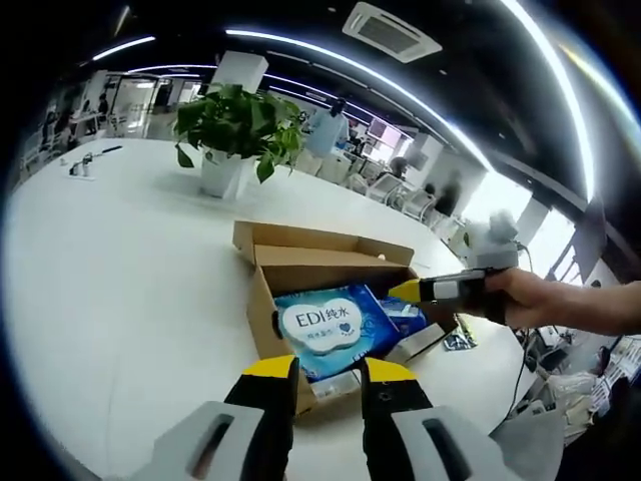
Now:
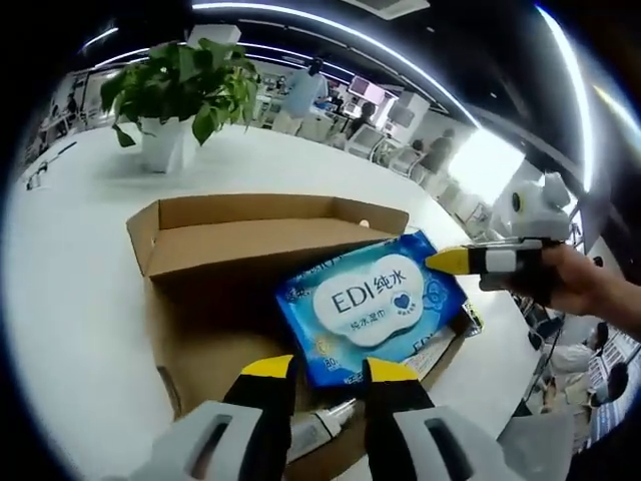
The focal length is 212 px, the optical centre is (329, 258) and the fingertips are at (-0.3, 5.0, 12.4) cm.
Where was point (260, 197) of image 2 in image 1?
[308, 231]
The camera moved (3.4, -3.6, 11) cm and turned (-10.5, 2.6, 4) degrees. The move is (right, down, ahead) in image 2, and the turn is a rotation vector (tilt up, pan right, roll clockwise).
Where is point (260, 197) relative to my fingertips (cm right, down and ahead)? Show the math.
Same point in image 1: (308, 231)
Lens distortion: too large to triangulate
Depth by eye ≈ 29.0 cm
Right of the camera ≈ -10.1 cm
Down from the camera ≈ -8.9 cm
Offset = (right, down, depth) - fingertips = (-10.1, -8.9, 29.0) - (-0.3, 5.0, 12.4) = (-9.8, -13.9, 16.6) cm
Would closing now pinch that exact spot? no
